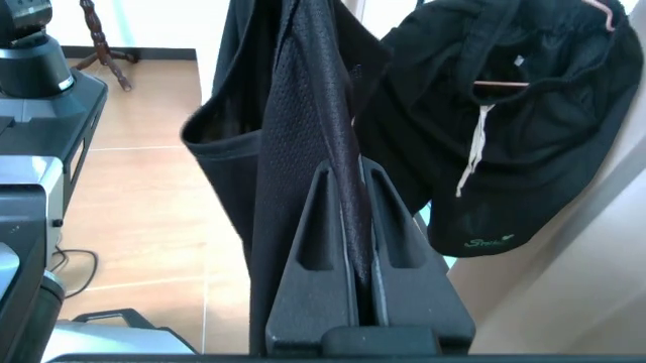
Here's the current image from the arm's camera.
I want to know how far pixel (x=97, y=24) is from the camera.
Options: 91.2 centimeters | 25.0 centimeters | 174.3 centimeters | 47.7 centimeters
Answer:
174.3 centimeters
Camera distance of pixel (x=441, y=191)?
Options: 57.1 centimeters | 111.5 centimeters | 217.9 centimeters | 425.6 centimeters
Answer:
57.1 centimeters
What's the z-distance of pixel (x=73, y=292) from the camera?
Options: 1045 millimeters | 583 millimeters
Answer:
1045 millimeters
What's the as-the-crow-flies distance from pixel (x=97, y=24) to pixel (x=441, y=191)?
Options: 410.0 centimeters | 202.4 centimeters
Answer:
202.4 centimeters
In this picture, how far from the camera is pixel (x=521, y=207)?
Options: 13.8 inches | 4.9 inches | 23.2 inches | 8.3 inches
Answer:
23.2 inches
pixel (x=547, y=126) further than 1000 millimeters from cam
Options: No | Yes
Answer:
No
